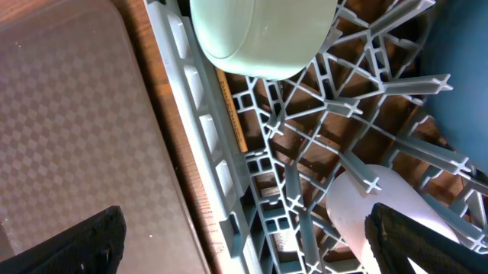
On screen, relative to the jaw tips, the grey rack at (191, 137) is higher.
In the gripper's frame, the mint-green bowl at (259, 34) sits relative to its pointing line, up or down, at 6.5 centimetres up.
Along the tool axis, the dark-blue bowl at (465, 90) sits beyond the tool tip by 8.2 centimetres.
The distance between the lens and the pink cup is 18.7 centimetres.
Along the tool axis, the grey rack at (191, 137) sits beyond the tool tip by 8.5 centimetres.
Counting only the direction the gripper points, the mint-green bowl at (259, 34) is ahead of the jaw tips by 8.6 centimetres.
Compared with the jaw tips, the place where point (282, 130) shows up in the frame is higher.
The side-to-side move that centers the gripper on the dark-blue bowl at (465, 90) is 14.1 centimetres to the right.
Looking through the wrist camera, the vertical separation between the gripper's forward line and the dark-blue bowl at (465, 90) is 3.3 centimetres up.
